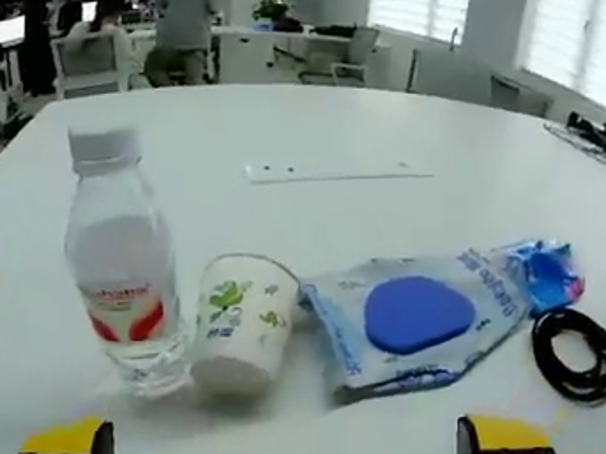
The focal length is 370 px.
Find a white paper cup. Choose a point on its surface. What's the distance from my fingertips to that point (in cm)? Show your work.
Where the fingertips would meet: at (277, 403), depth: about 12.4 cm
White paper cup: at (246, 297), depth: about 22.9 cm
Ahead = object depth - fingertip depth = 22.9 - 12.4 = 10.5 cm
Right of the fingertips: about -2.1 cm
Down from the fingertips: about -2.7 cm
Straight-line distance = sqrt(ahead^2 + right^2 + down^2) = sqrt(10.5^2 + (-2.1)^2 + (-2.7)^2) = 11.0 cm
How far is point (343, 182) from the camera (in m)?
0.500
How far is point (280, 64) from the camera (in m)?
3.183
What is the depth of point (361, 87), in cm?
280.7
